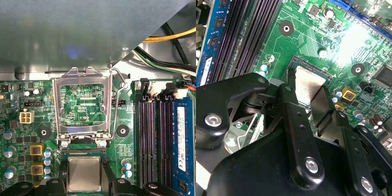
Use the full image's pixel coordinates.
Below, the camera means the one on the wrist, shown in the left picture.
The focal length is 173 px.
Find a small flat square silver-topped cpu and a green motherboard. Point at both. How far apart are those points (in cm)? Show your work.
Small flat square silver-topped cpu: at (84, 173), depth ≈ 15.3 cm
Green motherboard: at (1, 124), depth ≈ 16.3 cm
Offset across the image ≈ 8.9 cm
Depth offset = 16.3 − 15.3 = 1.0 cm
Distance = √(offset across the image² + depth offset²) = √(8.9² + 1.0²) = 9.0 cm
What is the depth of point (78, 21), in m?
0.06
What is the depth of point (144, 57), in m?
0.15
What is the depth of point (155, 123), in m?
0.16
